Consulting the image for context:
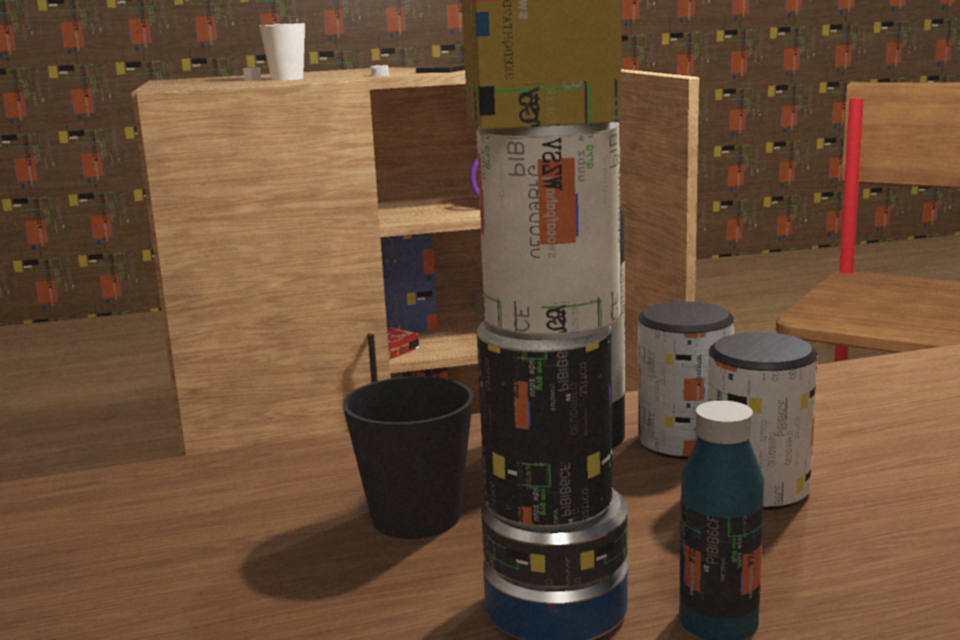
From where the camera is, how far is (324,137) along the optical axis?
1583mm

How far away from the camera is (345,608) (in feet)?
2.091

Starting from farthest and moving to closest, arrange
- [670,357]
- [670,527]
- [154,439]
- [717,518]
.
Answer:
[154,439] → [670,357] → [670,527] → [717,518]

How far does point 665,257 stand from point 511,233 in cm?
96.9

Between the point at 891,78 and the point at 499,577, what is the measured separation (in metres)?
4.098

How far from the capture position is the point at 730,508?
0.563 meters

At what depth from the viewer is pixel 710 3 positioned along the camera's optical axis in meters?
3.950

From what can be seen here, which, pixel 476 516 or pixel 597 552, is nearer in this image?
pixel 597 552

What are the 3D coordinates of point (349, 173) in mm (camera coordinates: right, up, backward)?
(-200, 225, -1606)

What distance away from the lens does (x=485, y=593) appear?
0.615 metres

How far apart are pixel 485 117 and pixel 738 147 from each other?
3813 millimetres

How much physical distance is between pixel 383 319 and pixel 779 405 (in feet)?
3.413

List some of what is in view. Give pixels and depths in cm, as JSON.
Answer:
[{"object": "cup", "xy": [411, 454], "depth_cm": 68.7}, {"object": "can", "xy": [675, 371], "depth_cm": 79.6}]

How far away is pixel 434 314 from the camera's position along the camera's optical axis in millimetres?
1882

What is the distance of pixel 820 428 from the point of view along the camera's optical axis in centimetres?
86.5

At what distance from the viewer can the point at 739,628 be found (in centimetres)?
58.6

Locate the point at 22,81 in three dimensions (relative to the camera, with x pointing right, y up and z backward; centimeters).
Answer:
(-154.9, 80.8, -354.0)

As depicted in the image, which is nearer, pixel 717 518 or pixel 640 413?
pixel 717 518
